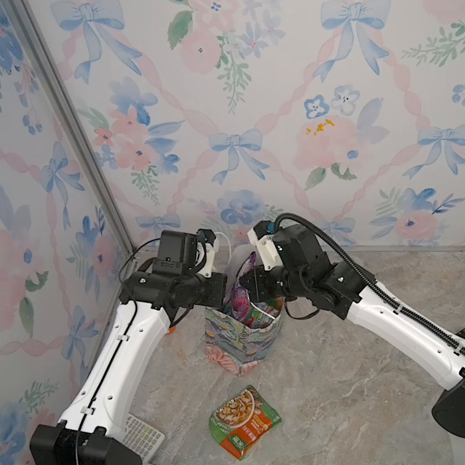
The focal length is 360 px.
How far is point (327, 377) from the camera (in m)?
0.942
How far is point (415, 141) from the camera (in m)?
0.981
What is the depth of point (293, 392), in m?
0.918
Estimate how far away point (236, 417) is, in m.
0.865
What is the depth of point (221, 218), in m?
1.181
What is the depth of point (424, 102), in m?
0.906
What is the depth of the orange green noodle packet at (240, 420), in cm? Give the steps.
True size ≈ 12.7 cm
Endpoints: (222, 401), (258, 439)
Size in the image = √((258 - 222)² + (439 - 401)²) = 52 px
Distance = focal length × true size / size in the image = 360 × 12.7 / 52 = 87.9 cm
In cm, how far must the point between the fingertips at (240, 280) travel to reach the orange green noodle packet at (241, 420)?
34.4
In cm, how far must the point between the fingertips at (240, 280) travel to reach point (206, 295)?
9.5
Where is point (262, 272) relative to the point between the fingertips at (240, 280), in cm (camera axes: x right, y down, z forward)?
5.2, -1.5, -9.0
